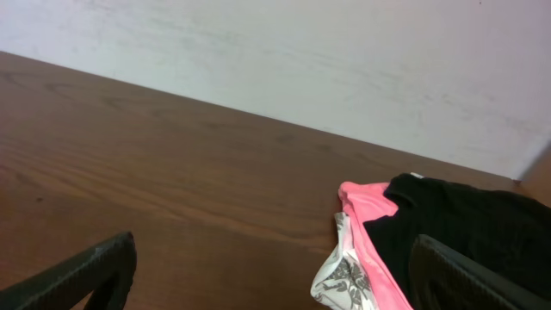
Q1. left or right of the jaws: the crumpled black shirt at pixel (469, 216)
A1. Right for the crumpled black shirt at pixel (469, 216).

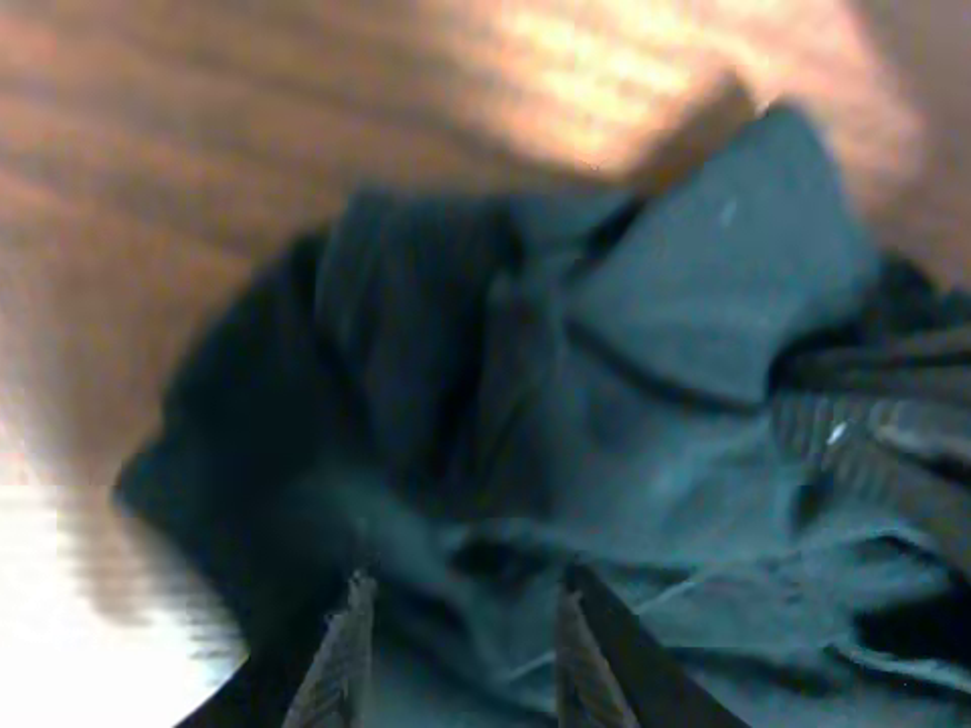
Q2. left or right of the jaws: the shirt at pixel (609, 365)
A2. Right for the shirt at pixel (609, 365).

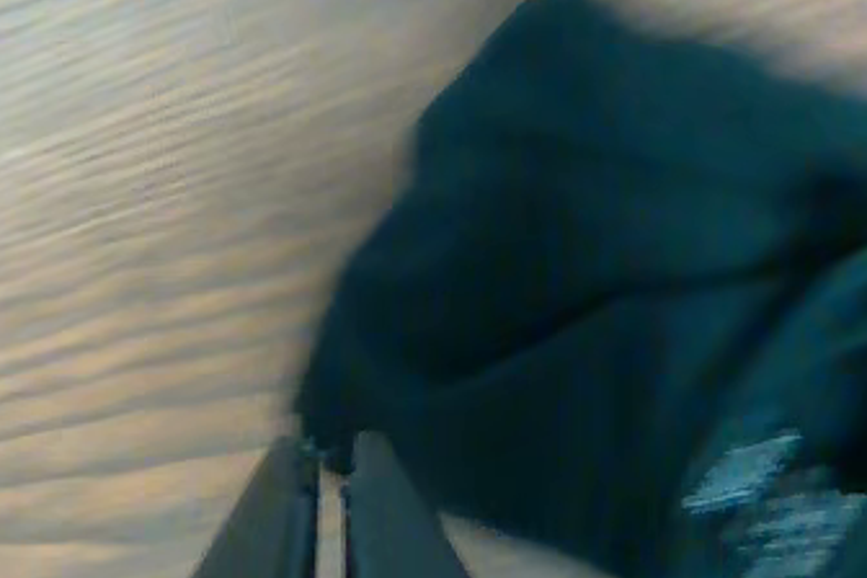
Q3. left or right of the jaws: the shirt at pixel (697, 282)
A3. Right for the shirt at pixel (697, 282).

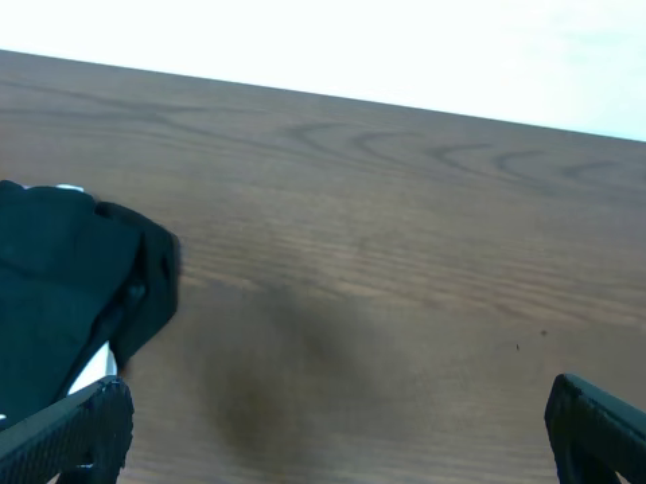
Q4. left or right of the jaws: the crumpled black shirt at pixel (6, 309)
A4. Left for the crumpled black shirt at pixel (6, 309).

